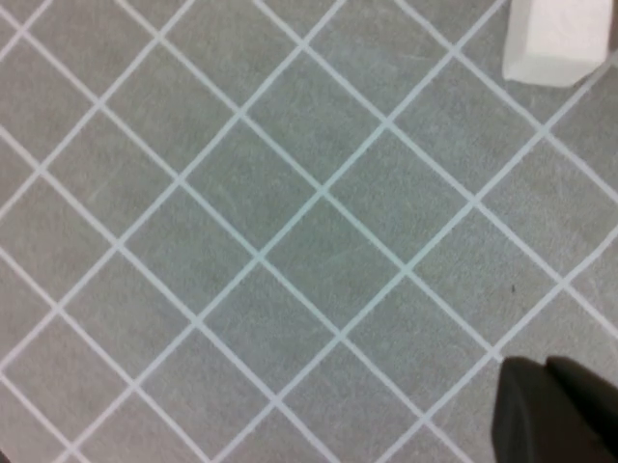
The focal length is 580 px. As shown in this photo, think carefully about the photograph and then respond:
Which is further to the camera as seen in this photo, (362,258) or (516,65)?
(362,258)

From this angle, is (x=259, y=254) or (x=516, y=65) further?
(x=259, y=254)

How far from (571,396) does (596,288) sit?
15.3 cm

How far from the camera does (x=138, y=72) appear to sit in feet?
0.82

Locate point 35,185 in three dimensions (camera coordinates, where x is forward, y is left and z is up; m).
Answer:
(0.256, 0.118, 0.026)

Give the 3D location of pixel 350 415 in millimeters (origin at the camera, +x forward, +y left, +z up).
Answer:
(244, -18, -71)

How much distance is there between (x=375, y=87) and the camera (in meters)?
0.24

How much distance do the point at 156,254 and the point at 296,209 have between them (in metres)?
0.06

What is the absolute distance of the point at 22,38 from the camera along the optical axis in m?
0.26

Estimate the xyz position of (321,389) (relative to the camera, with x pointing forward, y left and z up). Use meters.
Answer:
(0.245, -0.006, -0.060)

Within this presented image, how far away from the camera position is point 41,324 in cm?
25.8

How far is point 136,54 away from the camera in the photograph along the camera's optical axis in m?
0.25

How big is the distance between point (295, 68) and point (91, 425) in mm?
176

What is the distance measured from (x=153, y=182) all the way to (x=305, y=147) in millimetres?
67

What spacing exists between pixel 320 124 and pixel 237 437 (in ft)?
0.45

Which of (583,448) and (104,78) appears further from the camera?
(104,78)

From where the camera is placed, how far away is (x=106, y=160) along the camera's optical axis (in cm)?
25.3

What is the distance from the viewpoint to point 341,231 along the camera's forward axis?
9.55 inches

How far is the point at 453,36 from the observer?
0.24m

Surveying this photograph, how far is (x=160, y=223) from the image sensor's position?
0.822 feet

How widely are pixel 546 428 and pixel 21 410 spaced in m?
0.24

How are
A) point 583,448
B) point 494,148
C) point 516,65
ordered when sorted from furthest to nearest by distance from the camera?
1. point 494,148
2. point 516,65
3. point 583,448

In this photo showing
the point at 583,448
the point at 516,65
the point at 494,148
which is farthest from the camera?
the point at 494,148
